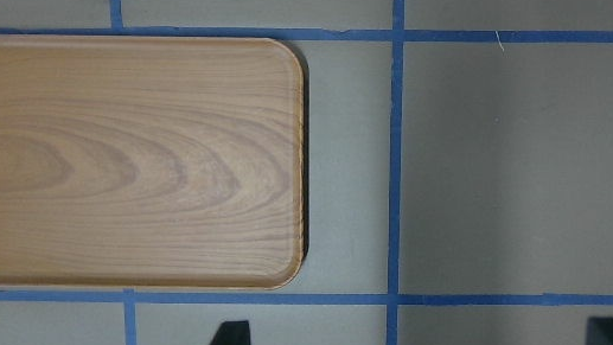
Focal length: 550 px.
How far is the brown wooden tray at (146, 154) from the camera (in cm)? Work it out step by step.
Physical size ~ 22.4 cm
Edge pixels: (147, 37), (147, 285)
Apparent size = 285 - 37 = 248 px
Distance = focal length * physical size / apparent size = 550 * 22.4 / 248 = 49.7 cm
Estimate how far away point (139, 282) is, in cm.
50.3
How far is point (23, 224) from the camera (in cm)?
49.5
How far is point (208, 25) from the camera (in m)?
0.476
